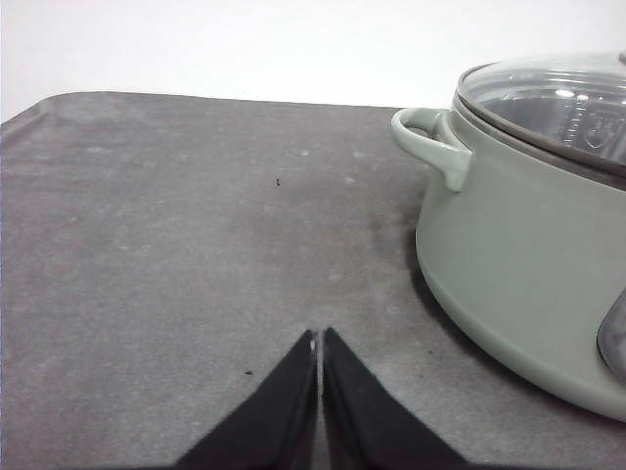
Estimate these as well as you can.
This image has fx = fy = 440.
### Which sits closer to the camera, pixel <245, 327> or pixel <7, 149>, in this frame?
Pixel <245, 327>.

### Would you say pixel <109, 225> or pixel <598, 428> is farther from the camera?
Pixel <109, 225>.

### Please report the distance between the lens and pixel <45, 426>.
22.4 cm.

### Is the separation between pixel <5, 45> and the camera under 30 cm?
No.

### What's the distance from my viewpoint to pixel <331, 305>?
31.3 cm.

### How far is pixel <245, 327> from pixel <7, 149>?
39.7 cm.

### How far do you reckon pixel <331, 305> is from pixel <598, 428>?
17.0 cm.

